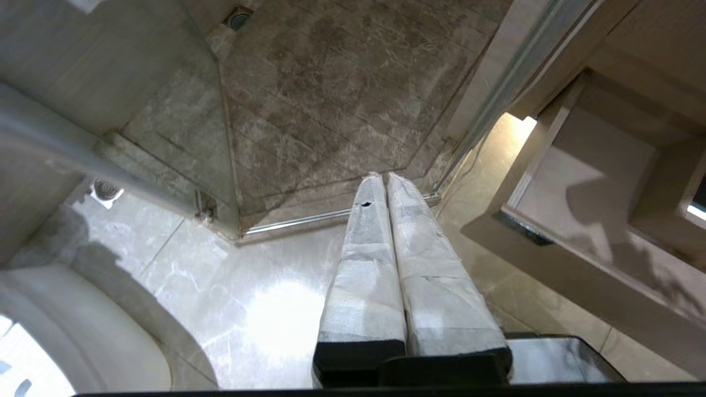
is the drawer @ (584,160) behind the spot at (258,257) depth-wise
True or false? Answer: false
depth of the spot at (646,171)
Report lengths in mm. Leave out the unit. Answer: 751
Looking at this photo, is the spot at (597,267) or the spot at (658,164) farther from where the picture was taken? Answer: spot at (658,164)
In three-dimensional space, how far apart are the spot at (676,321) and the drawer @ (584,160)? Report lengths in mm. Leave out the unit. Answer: 358
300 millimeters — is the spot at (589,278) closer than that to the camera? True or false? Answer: false
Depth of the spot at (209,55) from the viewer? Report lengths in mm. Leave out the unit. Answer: 1008
